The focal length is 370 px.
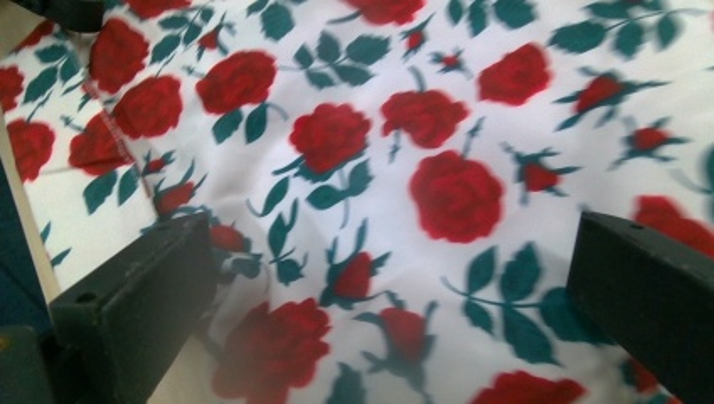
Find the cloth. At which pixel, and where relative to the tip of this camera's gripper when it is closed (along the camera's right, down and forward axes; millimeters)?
(455, 110), offset (29, -41, 26)

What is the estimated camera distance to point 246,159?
140mm

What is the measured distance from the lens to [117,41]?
6.94 inches

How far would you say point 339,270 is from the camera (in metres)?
0.119

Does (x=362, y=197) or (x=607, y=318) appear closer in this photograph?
(x=607, y=318)

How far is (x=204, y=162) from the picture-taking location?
13.9 cm

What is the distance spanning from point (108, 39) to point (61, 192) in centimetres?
8.1

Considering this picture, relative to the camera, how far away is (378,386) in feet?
0.328

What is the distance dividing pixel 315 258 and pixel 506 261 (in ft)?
0.196

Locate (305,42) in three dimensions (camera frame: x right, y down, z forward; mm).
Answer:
(-22, -69, 159)

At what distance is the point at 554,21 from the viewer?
0.144 meters

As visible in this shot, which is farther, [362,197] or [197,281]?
[362,197]

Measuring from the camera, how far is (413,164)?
13.2cm

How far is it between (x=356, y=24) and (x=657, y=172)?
12.6cm

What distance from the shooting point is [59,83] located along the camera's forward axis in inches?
6.87

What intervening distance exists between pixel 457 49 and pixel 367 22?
0.137 ft

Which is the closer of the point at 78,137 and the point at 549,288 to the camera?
the point at 549,288

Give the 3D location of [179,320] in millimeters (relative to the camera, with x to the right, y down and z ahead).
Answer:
(-38, 26, 79)
